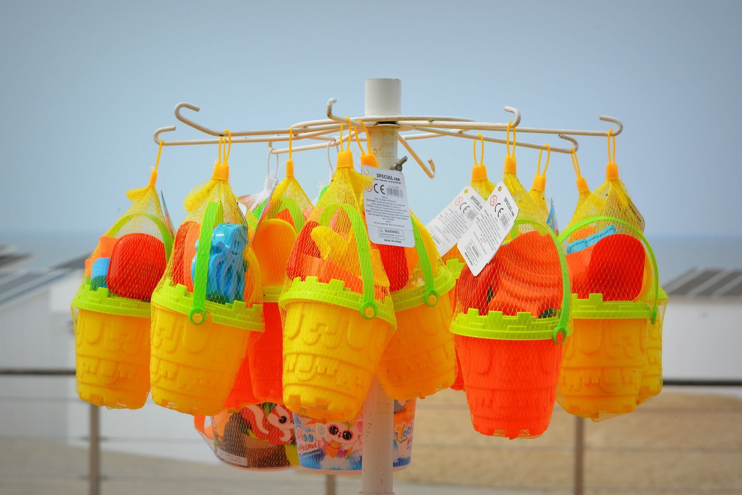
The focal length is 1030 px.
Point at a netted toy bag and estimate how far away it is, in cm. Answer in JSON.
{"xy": [513, 325], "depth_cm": 131.5}
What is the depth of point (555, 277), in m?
1.34
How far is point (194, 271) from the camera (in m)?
1.31
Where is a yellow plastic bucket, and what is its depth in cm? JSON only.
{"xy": [333, 336], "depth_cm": 124.7}
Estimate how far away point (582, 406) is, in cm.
142.3
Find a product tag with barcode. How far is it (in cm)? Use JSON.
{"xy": [488, 229], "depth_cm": 135.1}
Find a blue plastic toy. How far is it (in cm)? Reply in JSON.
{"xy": [225, 263], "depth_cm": 131.1}
